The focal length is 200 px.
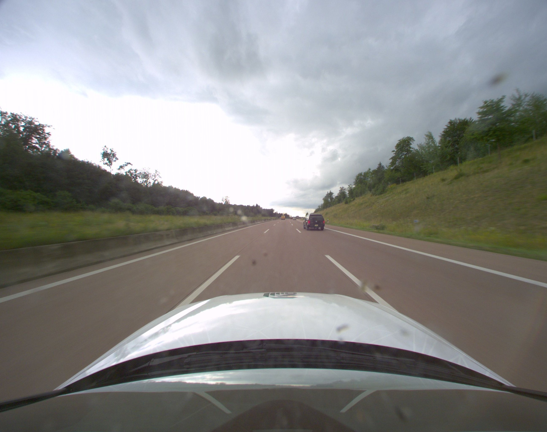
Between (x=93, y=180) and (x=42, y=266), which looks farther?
(x=93, y=180)

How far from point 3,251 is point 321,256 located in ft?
28.3

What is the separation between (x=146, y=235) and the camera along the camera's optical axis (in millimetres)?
9929

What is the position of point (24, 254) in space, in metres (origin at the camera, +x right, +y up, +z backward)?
(-6.44, -1.01, -5.22)

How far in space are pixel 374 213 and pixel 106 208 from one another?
5729cm

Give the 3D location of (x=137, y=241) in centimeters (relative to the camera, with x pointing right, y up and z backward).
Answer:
(-635, -121, -930)

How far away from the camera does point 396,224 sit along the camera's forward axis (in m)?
20.8

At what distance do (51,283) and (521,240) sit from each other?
17488 mm

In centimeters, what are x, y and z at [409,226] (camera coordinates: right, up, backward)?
(1306, -114, -2029)

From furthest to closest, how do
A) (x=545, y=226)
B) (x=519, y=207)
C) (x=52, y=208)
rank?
1. (x=52, y=208)
2. (x=519, y=207)
3. (x=545, y=226)

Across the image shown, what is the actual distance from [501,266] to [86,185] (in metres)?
61.3

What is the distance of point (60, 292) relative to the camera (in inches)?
171

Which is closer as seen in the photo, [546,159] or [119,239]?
[119,239]

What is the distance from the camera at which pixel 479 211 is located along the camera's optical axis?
1556cm

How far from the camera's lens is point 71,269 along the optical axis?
613 centimetres

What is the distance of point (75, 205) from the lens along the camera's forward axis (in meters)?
36.5

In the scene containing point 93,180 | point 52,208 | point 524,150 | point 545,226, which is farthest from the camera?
point 93,180

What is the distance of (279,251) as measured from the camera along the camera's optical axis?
8949 millimetres

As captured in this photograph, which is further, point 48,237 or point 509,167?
point 509,167

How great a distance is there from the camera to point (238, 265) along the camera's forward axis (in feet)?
21.0

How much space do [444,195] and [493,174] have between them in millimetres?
4302

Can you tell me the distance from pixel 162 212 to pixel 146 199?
18.2ft

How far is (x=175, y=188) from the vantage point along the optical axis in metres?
79.4
